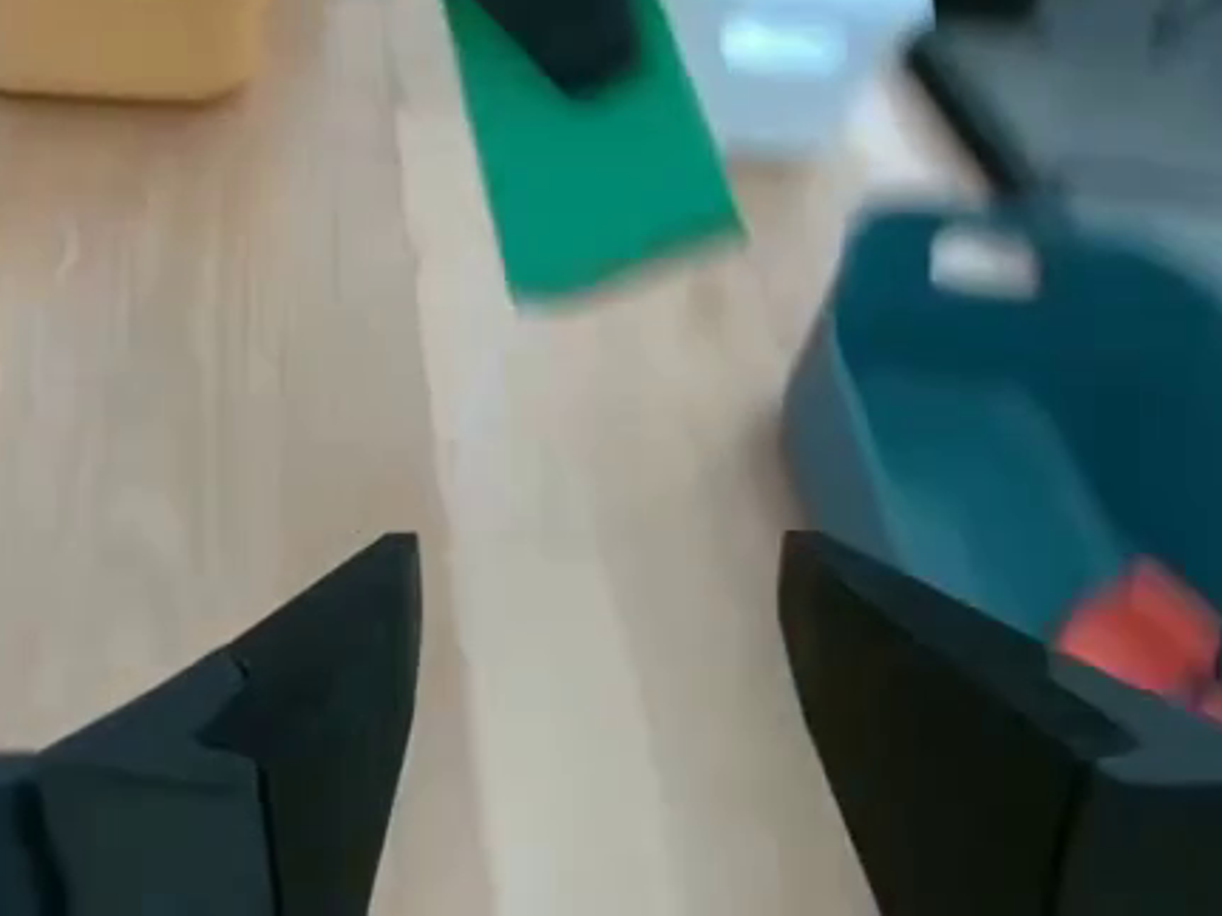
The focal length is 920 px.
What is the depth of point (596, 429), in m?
0.304
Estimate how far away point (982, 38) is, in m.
2.636
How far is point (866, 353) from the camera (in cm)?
33.1
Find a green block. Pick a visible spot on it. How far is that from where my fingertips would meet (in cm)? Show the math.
Where the fingertips would meet: pixel (594, 569), depth: about 10.9 cm
Green block: pixel (608, 194), depth: about 11.7 cm
Ahead = object depth - fingertip depth = 11.7 - 10.9 = 0.8 cm
Right of the fingertips: about 0.3 cm
Down from the fingertips: about -4.6 cm
Total distance = sqrt(ahead^2 + right^2 + down^2) = sqrt(0.8^2 + 0.3^2 + (-4.6)^2) = 4.7 cm
